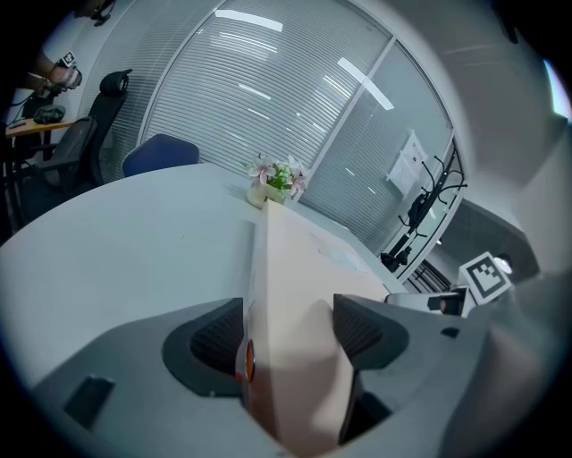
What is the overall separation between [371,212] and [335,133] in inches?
25.32

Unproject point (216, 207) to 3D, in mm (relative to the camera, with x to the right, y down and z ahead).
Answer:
(-155, -46, 272)

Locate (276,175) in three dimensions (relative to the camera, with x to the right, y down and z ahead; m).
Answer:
(-0.027, -0.133, 0.325)

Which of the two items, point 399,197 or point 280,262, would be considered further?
point 399,197

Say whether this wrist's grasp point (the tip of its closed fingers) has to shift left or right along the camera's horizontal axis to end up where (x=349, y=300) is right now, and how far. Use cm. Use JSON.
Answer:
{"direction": "right", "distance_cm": 3.3}

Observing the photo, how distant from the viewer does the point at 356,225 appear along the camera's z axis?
0.986m

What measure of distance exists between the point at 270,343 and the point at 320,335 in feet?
0.126

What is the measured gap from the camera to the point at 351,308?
0.070 m

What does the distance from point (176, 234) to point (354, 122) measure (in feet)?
3.195

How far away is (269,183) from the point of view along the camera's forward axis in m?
0.357

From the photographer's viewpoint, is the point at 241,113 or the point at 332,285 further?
the point at 241,113

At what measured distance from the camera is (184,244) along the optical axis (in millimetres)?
150

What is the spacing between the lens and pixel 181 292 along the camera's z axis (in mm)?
102

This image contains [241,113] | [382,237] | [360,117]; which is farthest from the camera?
[382,237]

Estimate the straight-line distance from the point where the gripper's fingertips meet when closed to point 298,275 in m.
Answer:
0.013

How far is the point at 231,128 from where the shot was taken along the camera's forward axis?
0.577 metres

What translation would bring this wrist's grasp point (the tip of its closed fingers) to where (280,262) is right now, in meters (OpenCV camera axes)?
(-0.014, -0.024, 0.003)

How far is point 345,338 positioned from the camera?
7.0 cm

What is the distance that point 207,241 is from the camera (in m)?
0.178

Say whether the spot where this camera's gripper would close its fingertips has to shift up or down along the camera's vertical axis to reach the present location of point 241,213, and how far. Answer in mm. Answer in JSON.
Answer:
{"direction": "up", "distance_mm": 88}

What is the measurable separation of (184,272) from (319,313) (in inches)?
5.54

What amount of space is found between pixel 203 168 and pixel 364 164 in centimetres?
91.7

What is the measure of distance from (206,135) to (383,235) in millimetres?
1535

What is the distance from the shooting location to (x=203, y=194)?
289 millimetres

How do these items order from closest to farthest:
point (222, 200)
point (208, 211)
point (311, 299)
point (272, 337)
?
point (272, 337)
point (311, 299)
point (208, 211)
point (222, 200)

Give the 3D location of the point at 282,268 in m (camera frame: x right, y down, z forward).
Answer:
(-0.004, 0.034, 0.109)
